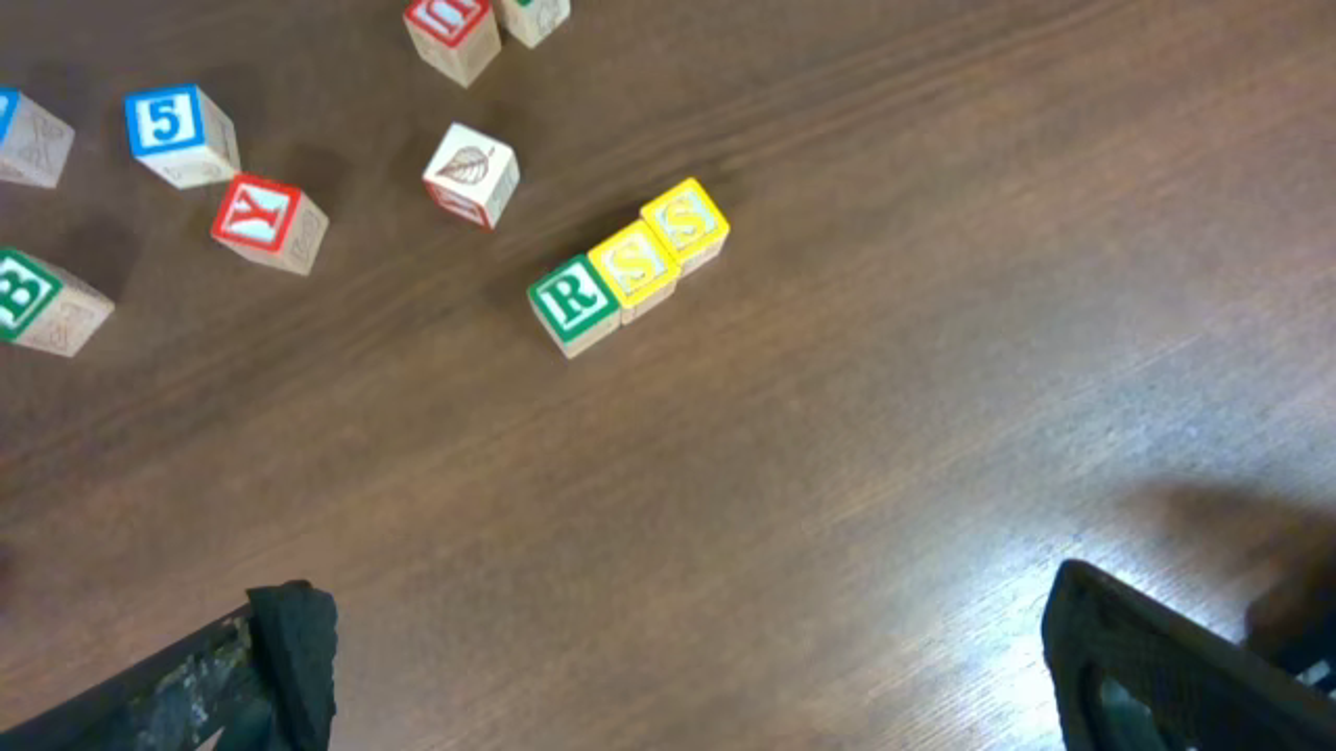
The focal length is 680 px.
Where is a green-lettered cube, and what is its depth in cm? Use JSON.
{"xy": [577, 309], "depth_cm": 29.2}
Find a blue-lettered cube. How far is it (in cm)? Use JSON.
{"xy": [34, 134], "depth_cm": 29.7}
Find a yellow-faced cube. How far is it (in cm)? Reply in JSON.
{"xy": [683, 217], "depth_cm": 30.2}
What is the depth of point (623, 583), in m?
0.302
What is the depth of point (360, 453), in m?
0.302
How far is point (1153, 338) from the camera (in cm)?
34.5
